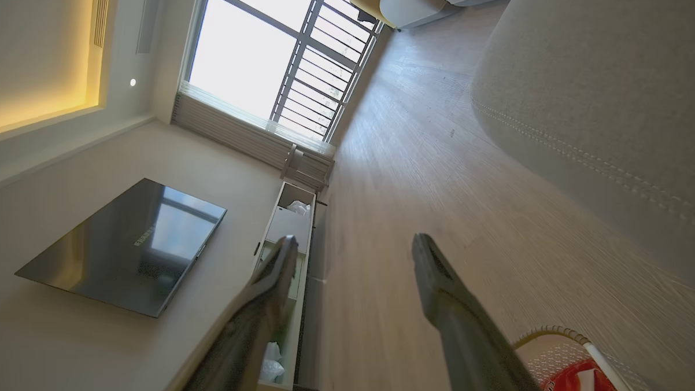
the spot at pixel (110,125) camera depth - 2.9 meters.
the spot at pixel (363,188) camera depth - 2.0 meters.
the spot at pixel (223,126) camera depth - 3.4 meters.
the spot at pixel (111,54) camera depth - 2.5 meters.
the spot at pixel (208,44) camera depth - 3.2 meters.
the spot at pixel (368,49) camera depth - 3.3 meters.
